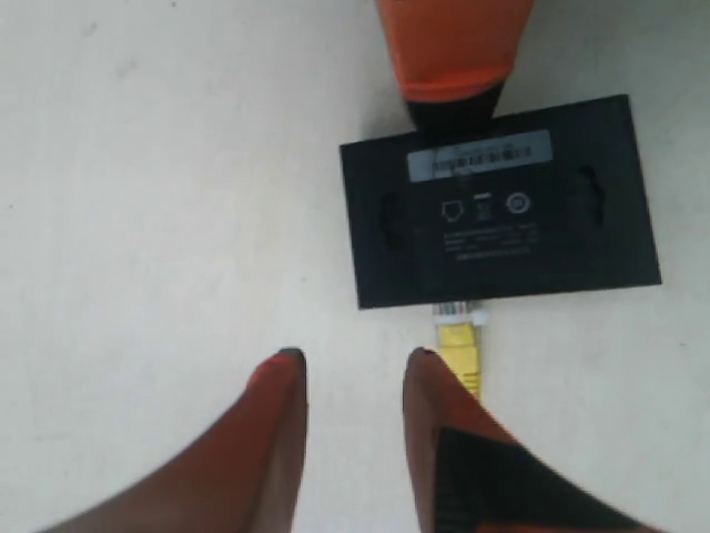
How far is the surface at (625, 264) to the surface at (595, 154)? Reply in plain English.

Roughly 2.9 centimetres.

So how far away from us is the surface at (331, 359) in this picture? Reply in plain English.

Roughly 18.5 centimetres.

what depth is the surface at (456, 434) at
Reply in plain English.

Approximately 8.3 centimetres.

